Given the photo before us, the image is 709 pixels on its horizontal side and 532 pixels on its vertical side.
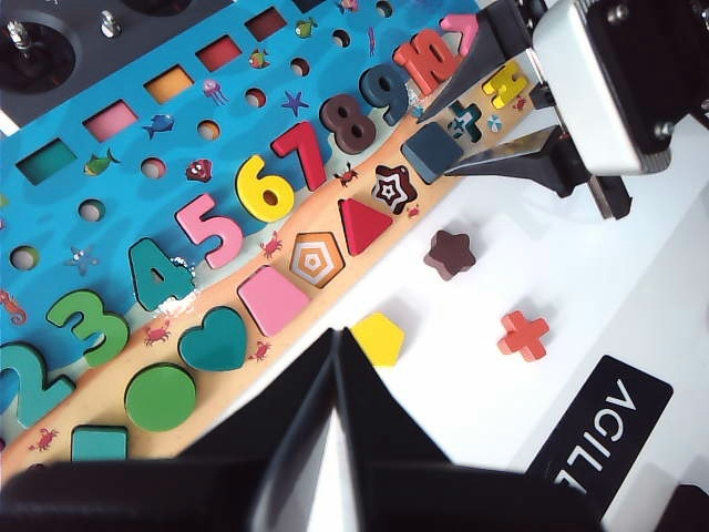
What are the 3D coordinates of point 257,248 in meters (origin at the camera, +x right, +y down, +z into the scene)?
(-0.063, -0.011, 0.300)

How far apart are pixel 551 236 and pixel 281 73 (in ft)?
0.736

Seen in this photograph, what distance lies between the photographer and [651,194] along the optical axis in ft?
1.368

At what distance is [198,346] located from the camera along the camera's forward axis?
277mm

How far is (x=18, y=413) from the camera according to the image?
0.241m

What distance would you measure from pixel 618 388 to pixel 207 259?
1.005ft

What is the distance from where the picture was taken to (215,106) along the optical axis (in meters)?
0.300

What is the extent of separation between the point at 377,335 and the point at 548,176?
136 millimetres

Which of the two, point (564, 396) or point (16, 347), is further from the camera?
point (564, 396)

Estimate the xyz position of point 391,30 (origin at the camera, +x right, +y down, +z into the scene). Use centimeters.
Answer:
(1.9, -16.6, 35.4)

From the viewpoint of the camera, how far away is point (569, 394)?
359 mm

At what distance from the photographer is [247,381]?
288 mm

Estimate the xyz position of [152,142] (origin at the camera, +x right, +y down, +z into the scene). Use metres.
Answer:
(-0.119, -0.070, 0.285)

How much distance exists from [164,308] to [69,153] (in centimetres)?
9.6

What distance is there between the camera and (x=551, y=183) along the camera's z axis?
0.944 ft

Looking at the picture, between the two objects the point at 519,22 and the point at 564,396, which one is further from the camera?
the point at 564,396

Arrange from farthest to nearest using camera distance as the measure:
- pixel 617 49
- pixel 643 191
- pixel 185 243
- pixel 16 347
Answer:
pixel 643 191 > pixel 185 243 > pixel 16 347 > pixel 617 49

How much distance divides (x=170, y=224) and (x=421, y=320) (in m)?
0.165

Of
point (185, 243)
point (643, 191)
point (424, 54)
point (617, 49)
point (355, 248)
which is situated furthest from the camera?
point (643, 191)

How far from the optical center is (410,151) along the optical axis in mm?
341

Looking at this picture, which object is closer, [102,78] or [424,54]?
[102,78]

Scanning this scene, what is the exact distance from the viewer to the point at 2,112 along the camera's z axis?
0.271m

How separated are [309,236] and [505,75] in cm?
20.8
